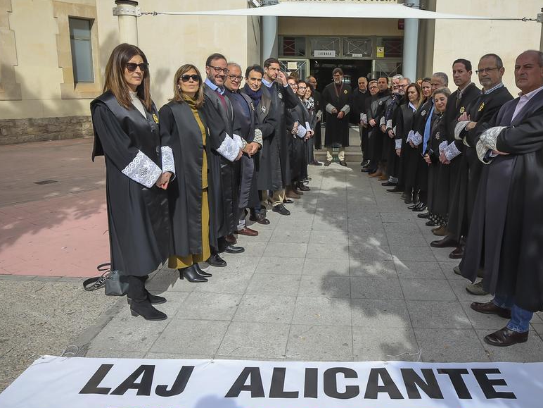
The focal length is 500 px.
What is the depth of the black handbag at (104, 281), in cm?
414.5
